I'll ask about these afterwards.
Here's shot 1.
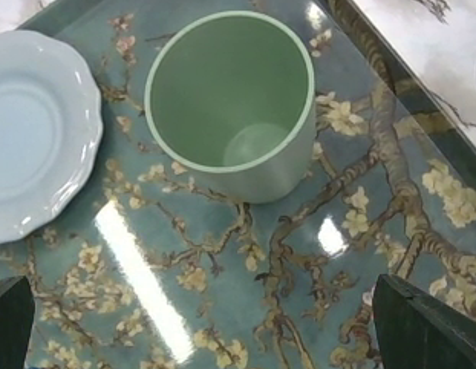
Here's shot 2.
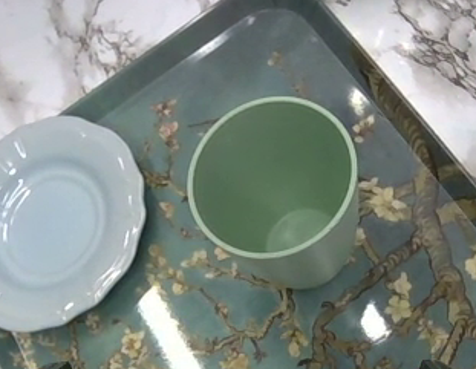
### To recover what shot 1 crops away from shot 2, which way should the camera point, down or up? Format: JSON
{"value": "up"}

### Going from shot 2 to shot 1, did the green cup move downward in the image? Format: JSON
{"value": "no"}

